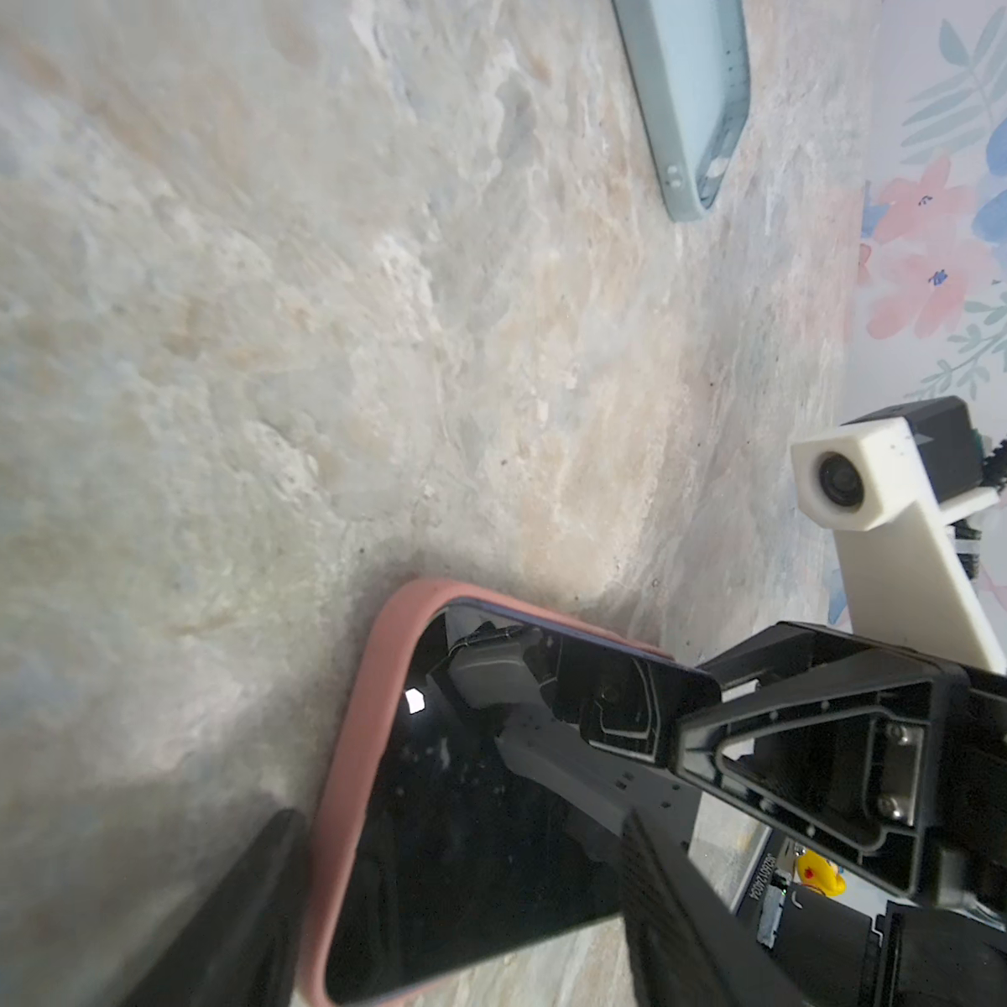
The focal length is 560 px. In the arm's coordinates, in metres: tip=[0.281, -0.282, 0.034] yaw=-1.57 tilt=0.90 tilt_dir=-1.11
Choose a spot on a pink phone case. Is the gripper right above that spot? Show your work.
Pink phone case: pixel (420, 599)
Spot straight below the gripper: (401, 807)
Error right in the picture ~ 0.005 m
Error up in the picture ~ 0.036 m
Picture right, in the arm's axes = (cos(yaw), sin(yaw)) = (cos(-1.57), sin(-1.57)) = (0.001, -1.000)
Picture up, in the arm's axes = (-sin(yaw), cos(yaw)) = (1.000, 0.001)
Move = error right * picture right + error up * picture up = 0.005 * (0.001, -1.000) + 0.036 * (1.000, 0.001) = (0.036, -0.005) m
Target = tip + move = (0.281, -0.282) + (0.036, -0.005) = (0.317, -0.287) m
Distance to move = sqrt(0.036**2 + (-0.005)**2) = 0.036 m
Lined up (within 0.02 m)? 0.036 >= 0.02, so no
